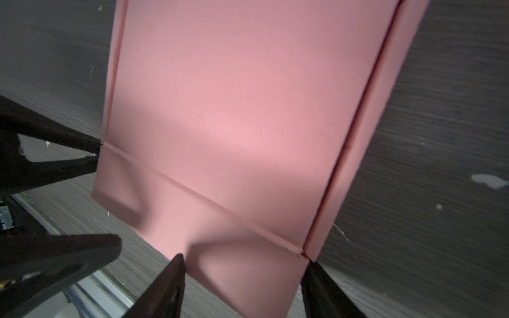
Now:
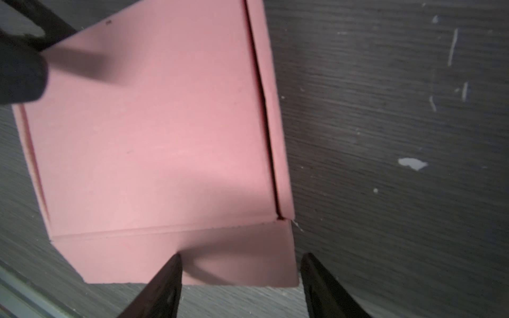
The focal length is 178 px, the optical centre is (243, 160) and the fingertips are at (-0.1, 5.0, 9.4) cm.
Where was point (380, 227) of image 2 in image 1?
[441, 247]
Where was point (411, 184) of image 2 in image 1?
[485, 204]
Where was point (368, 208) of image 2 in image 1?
[427, 225]
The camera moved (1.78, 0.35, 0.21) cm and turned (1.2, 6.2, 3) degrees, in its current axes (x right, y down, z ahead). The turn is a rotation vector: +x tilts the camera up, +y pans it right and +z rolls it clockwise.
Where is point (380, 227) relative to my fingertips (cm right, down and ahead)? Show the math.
Match in image 1: (441, 247)
Lens distortion: small
With the camera's turn undone = (441, 247) rotated by (-1.2, -6.2, -3) degrees = (408, 233)
Shift in x = 408 − 380 = 28 px
Pixels from centre = 408 − 243 = 165 px
Depth = (focal length × move right − pixels from centre × move ahead) / shift = (178 × 1.78 − 165 × 0.21) / 28 = (316.84 − 34.65) / 28 = 282.19 / 28 = 10.1 cm
Right of the camera ≈ 7.8 cm
Down from the camera ≈ 3.5 cm
Offset = (right, down, depth) − fingertips = (7.8, 3.5, 10.1) − (-0.1, 5.0, 9.4) = (7.9, -1.5, 0.7) cm
Would closing now pinch that exact spot? no
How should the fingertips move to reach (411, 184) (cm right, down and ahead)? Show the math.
Match in image 1: (485, 204)
Lens distortion: small
With the camera's turn undone = (485, 204) rotated by (-1.2, -6.2, -3) degrees = (440, 191)
Shift in x = 440 − 411 = 29 px
Pixels from centre = 440 − 243 = 197 px
Depth = (focal length × move right − pixels from centre × move ahead) / shift = (178 × 1.78 − 197 × 0.21) / 29 = (316.84 − 41.37) / 29 = 275.47 / 29 = 9.5 cm
Right of the camera = (x − centre x) × depth / focal length = (411 − 243) × 9.5 / 178 = 9.0 cm
Down from the camera = (y − centre y) × depth / focal length = (184 − 160) × 9.5 / 178 = 1.3 cm
Offset = (right, down, depth) − fingertips = (9.0, 1.3, 9.5) − (-0.1, 5.0, 9.4) = (9.1, -3.7, 0.1) cm
Would closing now pinch that exact spot? no
